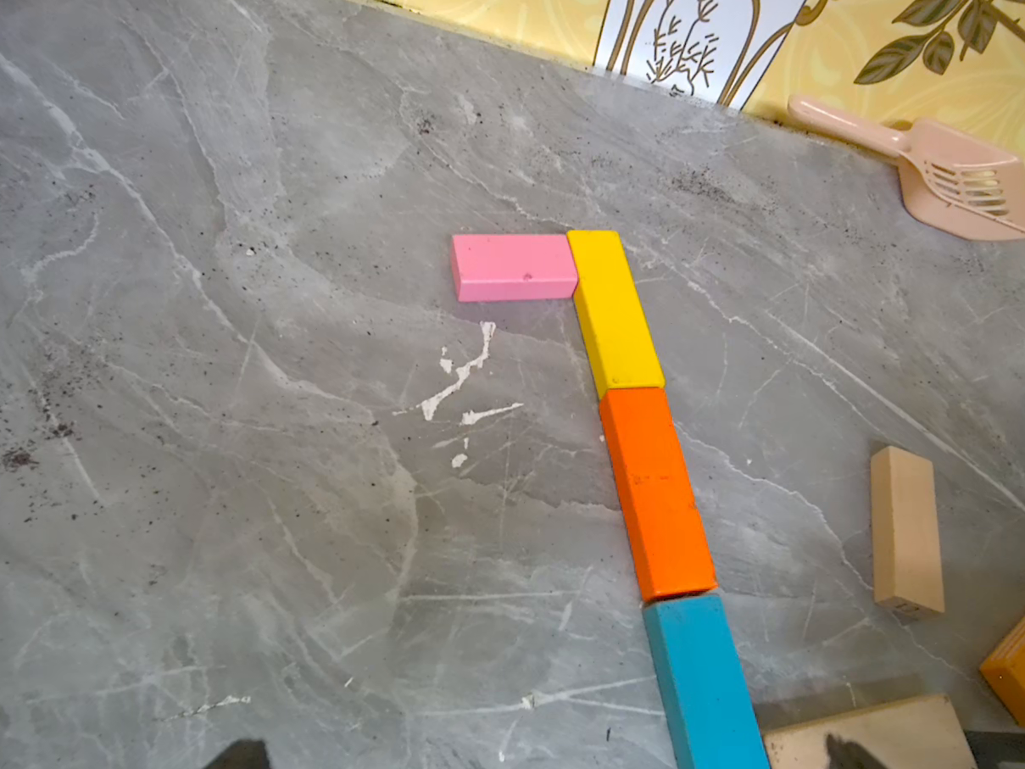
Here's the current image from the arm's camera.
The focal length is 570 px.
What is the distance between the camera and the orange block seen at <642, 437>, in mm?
~255mm
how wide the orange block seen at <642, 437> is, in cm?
~3.2cm
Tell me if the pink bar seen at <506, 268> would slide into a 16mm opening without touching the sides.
nope
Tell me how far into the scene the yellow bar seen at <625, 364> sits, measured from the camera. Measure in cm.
~27.1cm
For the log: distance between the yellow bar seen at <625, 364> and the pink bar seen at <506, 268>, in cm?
~7.3cm
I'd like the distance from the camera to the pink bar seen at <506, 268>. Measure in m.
~0.278m
